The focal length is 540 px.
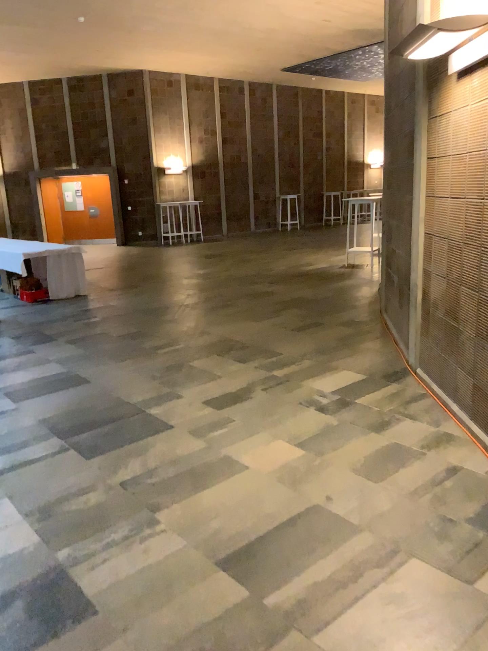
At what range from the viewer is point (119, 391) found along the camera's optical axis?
4.02m

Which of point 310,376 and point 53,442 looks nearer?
point 53,442

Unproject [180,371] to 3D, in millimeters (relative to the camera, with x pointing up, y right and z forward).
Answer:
(-429, -507, 4402)

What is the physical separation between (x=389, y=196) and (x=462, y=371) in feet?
7.23

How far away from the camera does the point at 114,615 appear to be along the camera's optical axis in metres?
1.91

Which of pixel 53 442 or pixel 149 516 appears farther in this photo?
pixel 53 442

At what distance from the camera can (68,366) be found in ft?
15.2

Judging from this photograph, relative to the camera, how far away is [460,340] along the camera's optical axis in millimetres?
3158

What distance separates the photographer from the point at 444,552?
215cm

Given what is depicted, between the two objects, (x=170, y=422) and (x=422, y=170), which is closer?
(x=170, y=422)

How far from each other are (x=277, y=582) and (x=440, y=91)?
302cm

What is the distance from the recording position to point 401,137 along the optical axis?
14.4 feet

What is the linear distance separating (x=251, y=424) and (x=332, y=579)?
4.67 ft

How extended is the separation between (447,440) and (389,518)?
88 cm

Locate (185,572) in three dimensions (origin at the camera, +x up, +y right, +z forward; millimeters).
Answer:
(-982, -222, 2100)

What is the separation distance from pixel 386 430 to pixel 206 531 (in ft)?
4.46

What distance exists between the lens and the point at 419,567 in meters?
2.07

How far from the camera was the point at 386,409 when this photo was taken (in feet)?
11.5

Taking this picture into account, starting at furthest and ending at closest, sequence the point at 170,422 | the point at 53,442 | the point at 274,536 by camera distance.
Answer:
the point at 170,422, the point at 53,442, the point at 274,536

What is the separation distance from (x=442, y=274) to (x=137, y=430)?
2.18m

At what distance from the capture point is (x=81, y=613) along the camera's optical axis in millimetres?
1925

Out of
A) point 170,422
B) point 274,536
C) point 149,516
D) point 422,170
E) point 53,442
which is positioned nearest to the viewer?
point 274,536

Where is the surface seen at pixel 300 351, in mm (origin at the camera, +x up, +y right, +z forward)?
(-287, 501, 4773)
